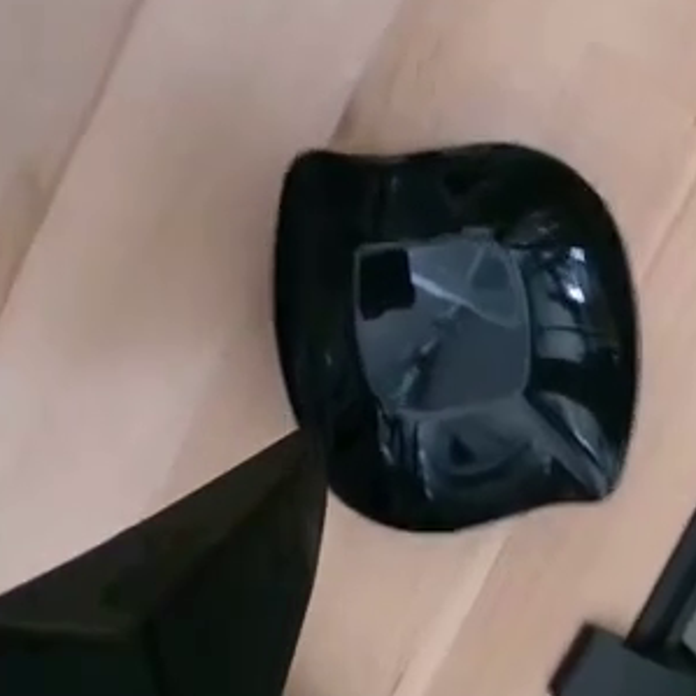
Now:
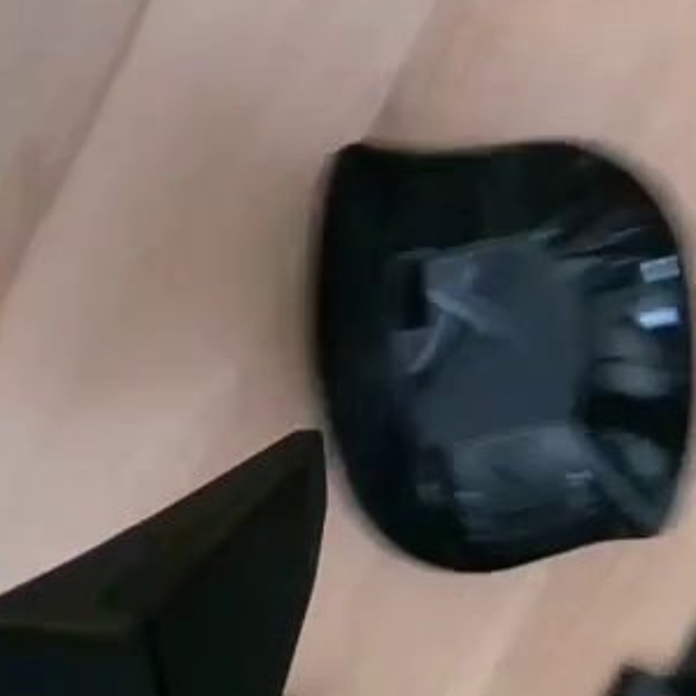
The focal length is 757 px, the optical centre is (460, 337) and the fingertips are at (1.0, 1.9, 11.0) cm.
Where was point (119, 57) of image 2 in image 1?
[107, 73]
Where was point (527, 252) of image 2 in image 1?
[473, 245]
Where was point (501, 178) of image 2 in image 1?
[444, 179]
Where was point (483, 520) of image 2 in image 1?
[441, 484]
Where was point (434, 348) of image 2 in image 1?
[394, 330]
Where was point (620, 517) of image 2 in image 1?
[570, 482]
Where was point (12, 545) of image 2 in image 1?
[24, 512]
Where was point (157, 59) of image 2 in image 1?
[141, 74]
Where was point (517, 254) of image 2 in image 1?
[465, 247]
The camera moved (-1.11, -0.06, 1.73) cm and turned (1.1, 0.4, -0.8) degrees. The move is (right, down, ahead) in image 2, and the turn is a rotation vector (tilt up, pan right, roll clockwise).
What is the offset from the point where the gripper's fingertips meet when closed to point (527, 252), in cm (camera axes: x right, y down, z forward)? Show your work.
In image 1: (473, 245)
Lens distortion: small
Corrected for the turn = (473, 245) rotated by (-1.1, -0.4, 0.8) degrees = (469, 260)
Parallax in x = 469 - 527 = -58 px
Pixels from centre = 469 - 460 = 9 px
Depth = (focal length × move right - pixels from centre × move ahead) / parallax = (757 × (-1.11) - 9 × 1.73) / (-58) = (-840.27 - 15.57) / (-58) = -855.84 / (-58) = 14.8 cm
Right of the camera = (x - centre x) × depth / focal length = (527 - 460) × 14.8 / 757 = 1.3 cm
Down from the camera = (y - centre y) × depth / focal length = (252 - 337) × 14.8 / 757 = -1.7 cm
From the fingertips = (right, down, depth) - fingertips = (1.3, -1.7, 14.8) - (1.0, 1.9, 11.0) = (0.3, -3.6, 3.8) cm
Between the fingers? no
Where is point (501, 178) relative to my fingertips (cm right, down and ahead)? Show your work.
In image 1: (444, 179)
Lens distortion: small
Corrected for the turn = (444, 179) rotated by (-1.1, -0.4, 0.8) degrees = (441, 194)
Parallax in x = 441 - 501 = -60 px
Pixels from centre = 441 - 460 = -19 px
Depth = (focal length × move right - pixels from centre × move ahead) / parallax = (757 × (-1.11) - (-19) × 1.73) / (-60) = (-840.27 - (-32.87)) / (-60) = -807.4 / (-60) = 13.5 cm
Right of the camera = (x - centre x) × depth / focal length = (501 - 460) × 13.5 / 757 = 0.7 cm
Down from the camera = (y - centre y) × depth / focal length = (178 - 337) × 13.5 / 757 = -2.8 cm
From the fingertips = (right, down, depth) - fingertips = (0.7, -2.8, 13.5) - (1.0, 1.9, 11.0) = (-0.3, -4.7, 2.5) cm
Between the fingers? no
